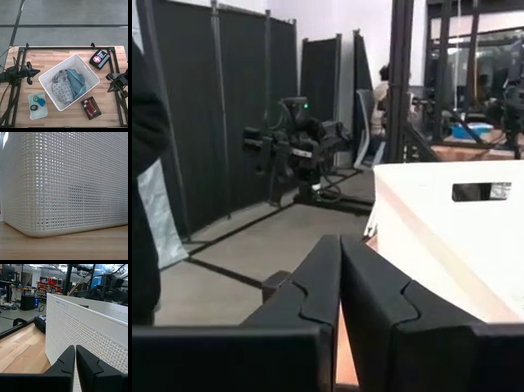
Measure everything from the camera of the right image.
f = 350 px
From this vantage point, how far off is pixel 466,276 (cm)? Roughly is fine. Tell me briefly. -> The depth of pixel 466,276 is 21 cm.
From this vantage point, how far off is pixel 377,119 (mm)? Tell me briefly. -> Pixel 377,119 sits 2670 mm from the camera.
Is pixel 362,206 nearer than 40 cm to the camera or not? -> no
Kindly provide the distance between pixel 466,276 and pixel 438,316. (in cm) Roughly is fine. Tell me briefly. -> The estimated distance from pixel 438,316 to pixel 466,276 is 16 cm.
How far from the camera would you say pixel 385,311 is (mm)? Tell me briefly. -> In camera coordinates, pixel 385,311 has a depth of 68 mm.
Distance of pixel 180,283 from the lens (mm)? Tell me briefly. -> Looking through the camera, pixel 180,283 is about 2065 mm away.
